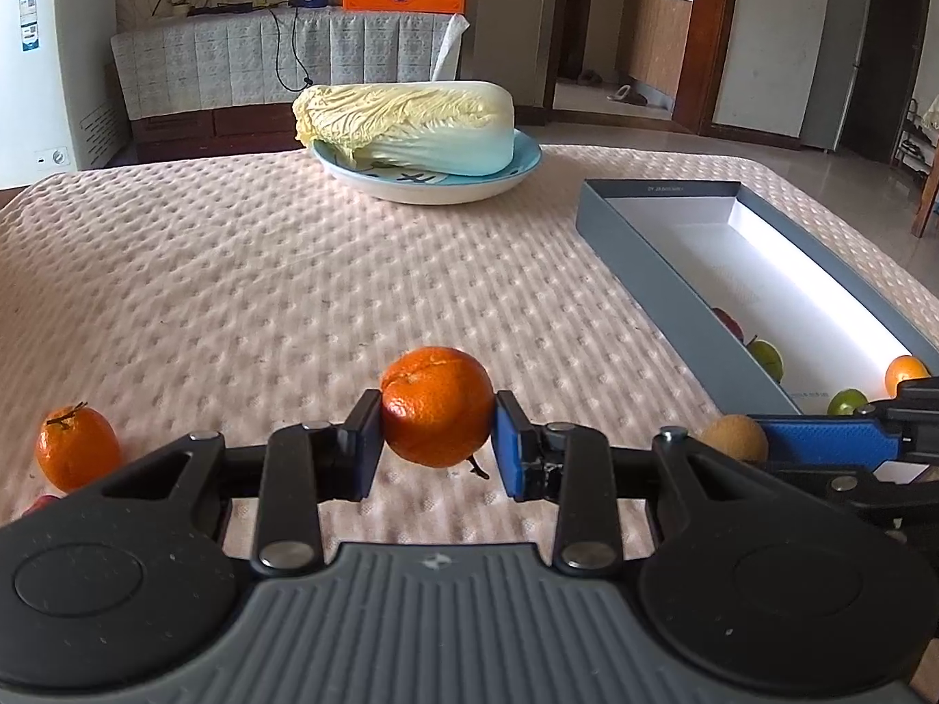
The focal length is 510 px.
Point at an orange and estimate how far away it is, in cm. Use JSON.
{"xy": [438, 393], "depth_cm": 14.2}
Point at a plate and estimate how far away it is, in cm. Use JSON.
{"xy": [389, 183], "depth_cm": 37.6}
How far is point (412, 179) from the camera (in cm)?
44.9
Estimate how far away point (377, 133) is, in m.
0.418
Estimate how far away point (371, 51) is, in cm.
158.2
